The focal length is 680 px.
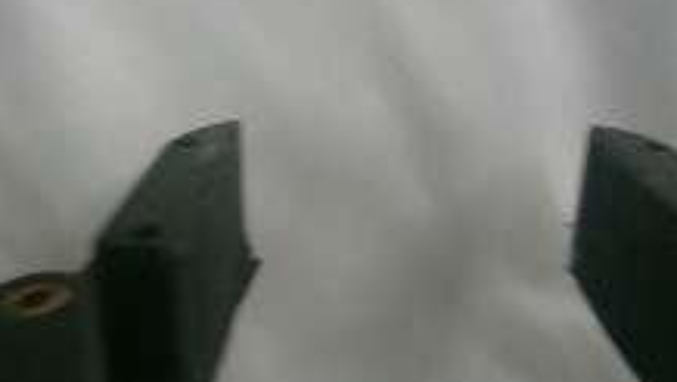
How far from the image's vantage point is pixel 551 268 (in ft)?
0.550

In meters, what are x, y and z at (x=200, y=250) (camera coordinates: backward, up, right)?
(-0.082, -0.007, -0.017)

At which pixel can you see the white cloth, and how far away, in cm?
(439,1), 21.4 cm

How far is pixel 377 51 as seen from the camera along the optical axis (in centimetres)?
20.0

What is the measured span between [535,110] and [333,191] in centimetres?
6.6

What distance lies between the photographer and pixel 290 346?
15.2cm

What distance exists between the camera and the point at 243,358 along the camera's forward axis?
14.9 cm

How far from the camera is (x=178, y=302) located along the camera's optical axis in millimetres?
74

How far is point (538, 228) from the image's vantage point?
173mm

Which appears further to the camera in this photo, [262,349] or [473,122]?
[473,122]

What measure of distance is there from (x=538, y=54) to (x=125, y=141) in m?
0.126

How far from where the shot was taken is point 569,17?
220mm

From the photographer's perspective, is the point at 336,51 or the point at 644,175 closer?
the point at 644,175

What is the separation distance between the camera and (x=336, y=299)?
0.159m

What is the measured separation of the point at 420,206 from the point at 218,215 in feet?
0.289

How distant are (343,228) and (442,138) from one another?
4.0 centimetres

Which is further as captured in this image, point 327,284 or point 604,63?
point 604,63

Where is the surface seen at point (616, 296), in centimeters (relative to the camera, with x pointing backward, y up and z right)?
(-9.2, -1.4, 3.8)
